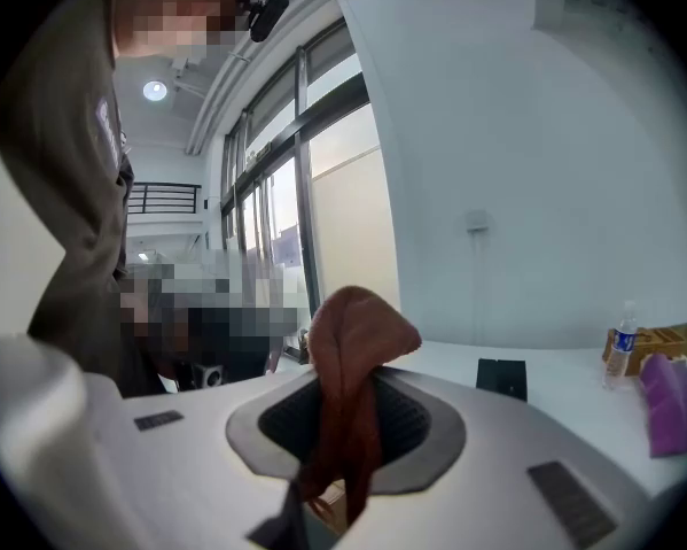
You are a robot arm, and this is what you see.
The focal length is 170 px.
distance camera to pixel 470,170: 0.569 m
distance camera to pixel 477,171: 0.553 m
camera range to the cloth at 352,333: 0.099 m
pixel 297,145 z-depth: 1.484 m
closest between pixel 311,147 and pixel 489,365: Pixel 489,365
